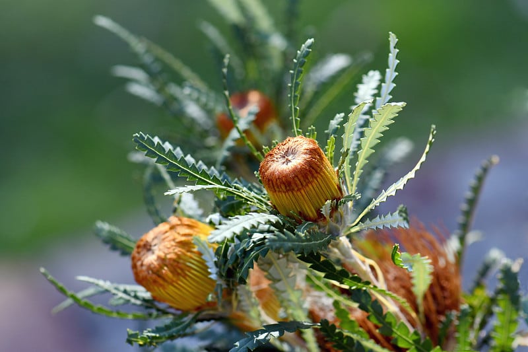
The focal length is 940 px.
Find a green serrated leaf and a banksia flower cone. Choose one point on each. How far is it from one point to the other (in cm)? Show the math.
Green serrated leaf: pixel (195, 170), depth ~ 42.3 cm
Banksia flower cone: pixel (402, 282), depth ~ 51.6 cm
Difference in the image plane ~ 12.3 cm
Depth difference = 51.6 - 42.3 = 9.3 cm
Total distance = sqrt(difference in the image plane**2 + depth difference**2) = sqrt(12.3**2 + 9.3**2) = 15.4 cm
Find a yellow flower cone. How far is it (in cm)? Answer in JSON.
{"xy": [174, 264], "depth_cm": 45.5}
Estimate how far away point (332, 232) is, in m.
0.432
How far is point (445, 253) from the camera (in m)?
0.547
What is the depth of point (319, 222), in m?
0.430
